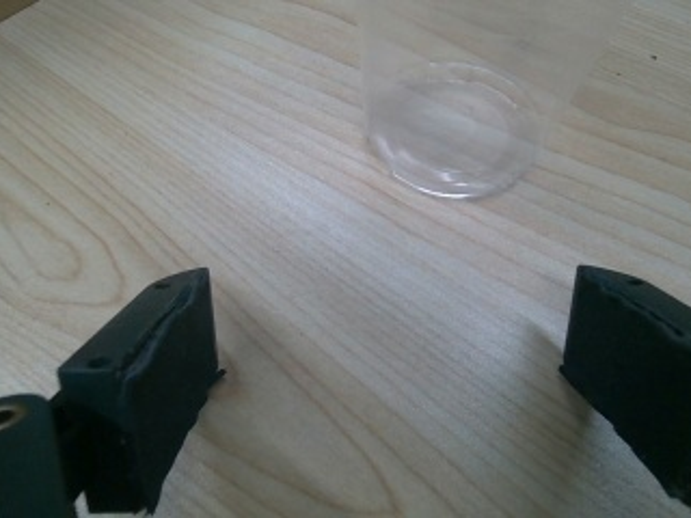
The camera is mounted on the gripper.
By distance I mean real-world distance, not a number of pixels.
Report the point-to-point distance between pixel (193,493) and pixel (344,266). Roughly is fine. Write numbers in words.

six centimetres

How far away does pixel (193,493) sit from the point where this was shot? Roughly is fine. Write numbers in words.

nine centimetres

which is nearer, pixel (7,201) or pixel (232,48)

pixel (7,201)

